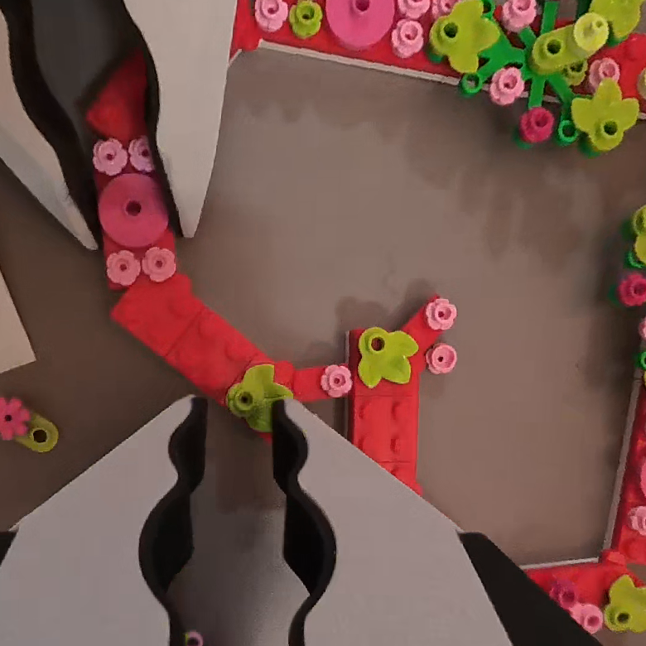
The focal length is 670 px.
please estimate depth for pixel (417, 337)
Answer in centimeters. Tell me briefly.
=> Its depth is about 17.0 cm.
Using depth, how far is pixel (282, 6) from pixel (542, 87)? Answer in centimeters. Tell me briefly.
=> Around 6.3 cm, point to point.
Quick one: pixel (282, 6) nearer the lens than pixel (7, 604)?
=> no
